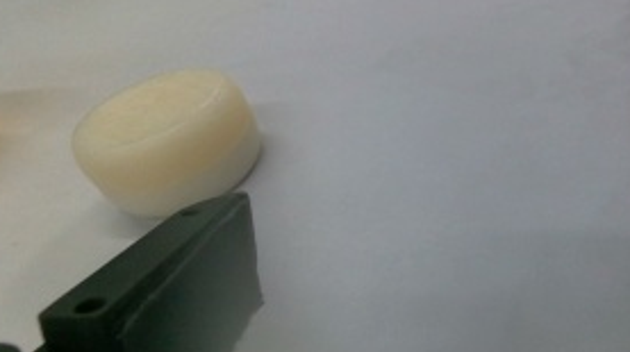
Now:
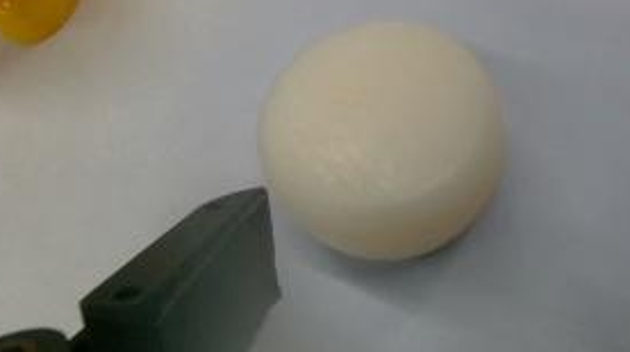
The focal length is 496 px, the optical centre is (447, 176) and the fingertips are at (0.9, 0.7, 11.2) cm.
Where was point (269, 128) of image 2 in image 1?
[81, 132]
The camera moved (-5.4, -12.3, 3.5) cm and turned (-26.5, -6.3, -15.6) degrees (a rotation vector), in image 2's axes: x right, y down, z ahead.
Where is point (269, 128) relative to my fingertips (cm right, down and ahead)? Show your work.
Same point in image 1: (81, 132)
Lens distortion: small
Without the rotation = (81, 132) rotated by (26.5, 6.3, 15.6) degrees = (154, -224)
Shift in y = -224 - 128 = -352 px
Pixels from centre = -224 - 176 = -400 px
Depth = (focal length * move down - pixels from centre * move ahead) / shift = (496 * (-12.3) - (-400) * 3.5) / (-352) = (-6100.8 - (-1400)) / (-352) = -4700.8 / (-352) = 13.4 cm
Right of the camera = (x - centre x) * depth / focal length = (269 - 447) * 13.4 / 496 = -4.8 cm
Down from the camera = (y - centre y) * depth / focal length = (128 - 176) * 13.4 / 496 = -1.3 cm
Offset = (right, down, depth) - fingertips = (-4.8, -1.3, 13.4) - (0.9, 0.7, 11.2) = (-5.7, -2.0, 2.2) cm
Between the fingers? no
